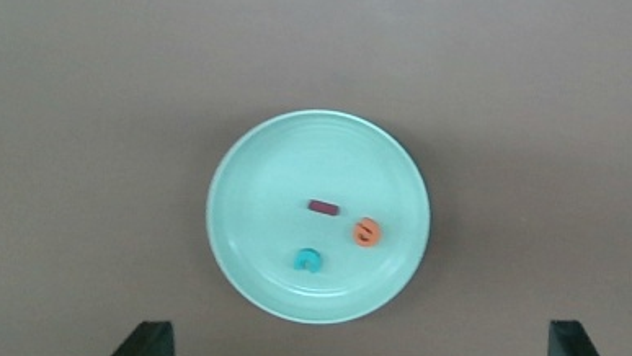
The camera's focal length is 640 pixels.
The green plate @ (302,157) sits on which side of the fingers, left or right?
left
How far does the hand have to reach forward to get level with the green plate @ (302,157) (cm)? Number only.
41.5
